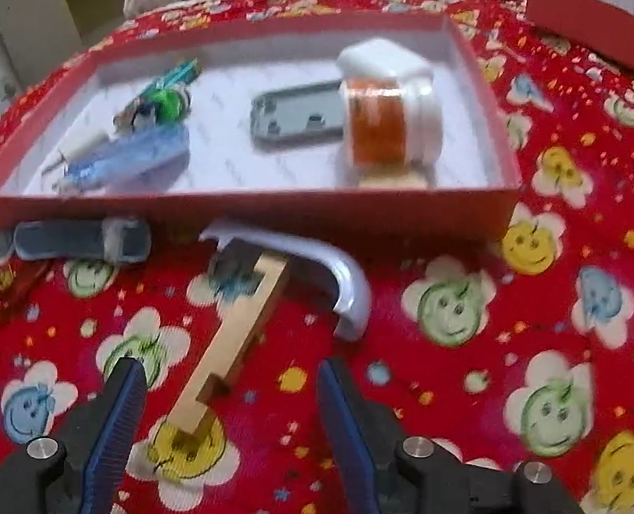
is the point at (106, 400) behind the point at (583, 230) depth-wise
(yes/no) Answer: no
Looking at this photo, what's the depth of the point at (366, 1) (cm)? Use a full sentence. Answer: The camera sees the point at (366, 1) at a depth of 42.6 centimeters.
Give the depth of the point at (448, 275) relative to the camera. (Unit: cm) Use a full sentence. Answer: The camera is separated from the point at (448, 275) by 16.6 centimeters.
